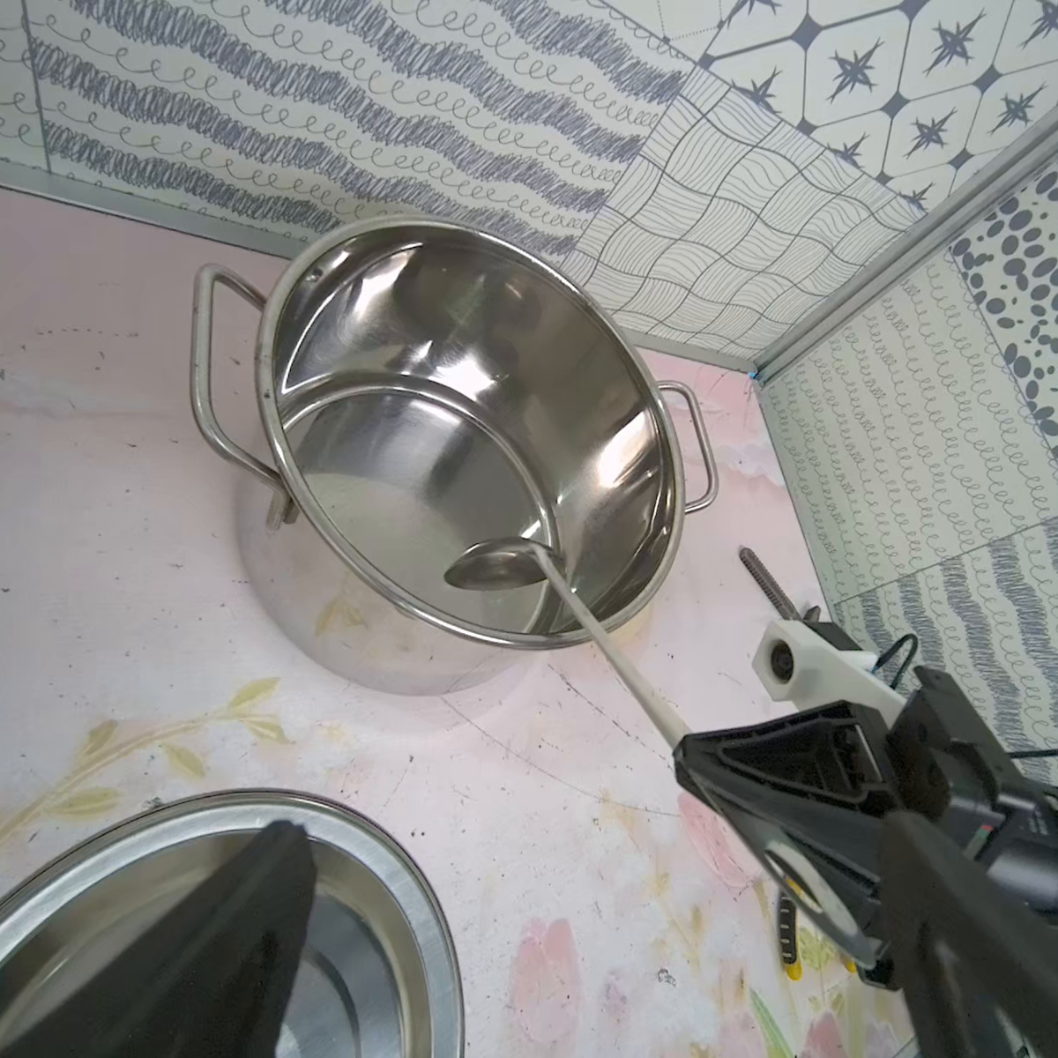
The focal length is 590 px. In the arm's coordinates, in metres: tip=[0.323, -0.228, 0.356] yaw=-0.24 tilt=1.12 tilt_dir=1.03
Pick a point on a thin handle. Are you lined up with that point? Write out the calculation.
Thin handle: at (702, 504)
Going straight down, the gripper lands at: (283, 901)
Offset right in the image ~ 0.192 m
Offset up in the image ~ 0.223 m
Image right, in the arm's axes = (cos(yaw), sin(yaw)) = (cos(-0.24), sin(-0.24)) = (0.971, -0.238)
Image up, in the arm's axes = (-sin(yaw), cos(yaw)) = (0.238, 0.971)
Move = offset right * image right + offset up * image up = 0.192 * (0.971, -0.238) + 0.223 * (0.238, 0.971) = (0.240, 0.171) m
New position = tip + move = (0.323, -0.228) + (0.240, 0.171) = (0.563, -0.057) m
Distance to move = sqrt(0.240**2 + 0.171**2) = 0.295 m
Lined up (within 0.02 m)? 0.295 >= 0.02, so no
